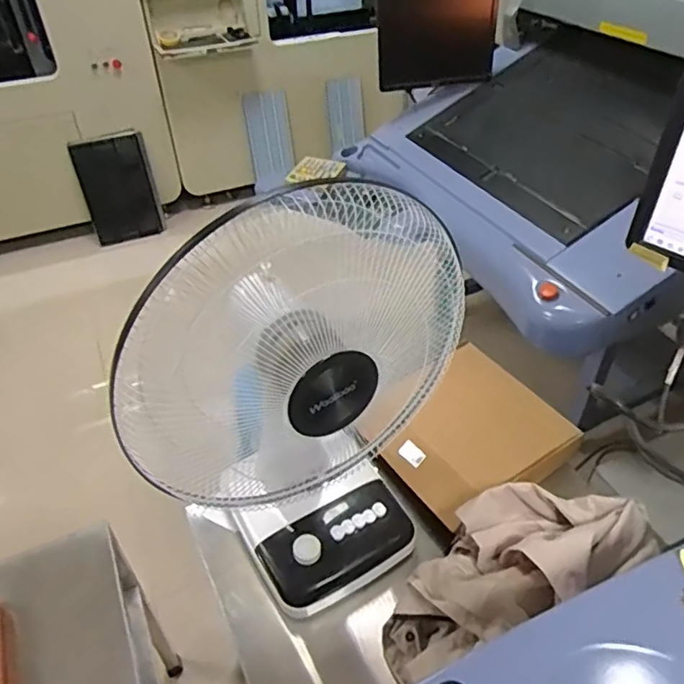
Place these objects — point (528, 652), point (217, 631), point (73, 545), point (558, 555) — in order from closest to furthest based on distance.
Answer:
point (528, 652)
point (558, 555)
point (73, 545)
point (217, 631)

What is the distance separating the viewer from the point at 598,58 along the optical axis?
1.729 meters

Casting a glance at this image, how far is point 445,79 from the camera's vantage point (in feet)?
6.232

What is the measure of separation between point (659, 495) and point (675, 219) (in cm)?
87.6

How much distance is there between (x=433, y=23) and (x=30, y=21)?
5.581 feet

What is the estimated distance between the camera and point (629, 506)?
918 millimetres

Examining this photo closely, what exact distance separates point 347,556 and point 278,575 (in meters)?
0.117

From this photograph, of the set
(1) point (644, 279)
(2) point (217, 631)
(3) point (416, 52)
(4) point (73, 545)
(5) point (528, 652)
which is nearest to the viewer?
(5) point (528, 652)

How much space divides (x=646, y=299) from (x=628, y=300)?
0.183 feet

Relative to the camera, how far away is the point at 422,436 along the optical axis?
1.094 metres

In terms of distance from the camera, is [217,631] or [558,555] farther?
[217,631]

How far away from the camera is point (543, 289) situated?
4.328 ft

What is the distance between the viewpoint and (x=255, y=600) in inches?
36.49

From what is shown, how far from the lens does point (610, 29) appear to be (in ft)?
5.357

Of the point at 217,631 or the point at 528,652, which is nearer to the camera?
the point at 528,652

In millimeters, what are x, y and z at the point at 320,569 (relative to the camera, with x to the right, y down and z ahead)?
(-35, 367, 922)

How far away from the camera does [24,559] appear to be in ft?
3.140

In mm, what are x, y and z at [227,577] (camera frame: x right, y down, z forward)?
(-189, 390, 948)

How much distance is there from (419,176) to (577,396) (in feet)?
2.730

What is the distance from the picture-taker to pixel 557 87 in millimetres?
1726

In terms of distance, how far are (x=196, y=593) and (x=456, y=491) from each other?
89.1 cm

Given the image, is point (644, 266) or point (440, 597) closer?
point (440, 597)

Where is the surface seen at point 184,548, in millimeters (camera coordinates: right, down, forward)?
(-440, 577, 1597)
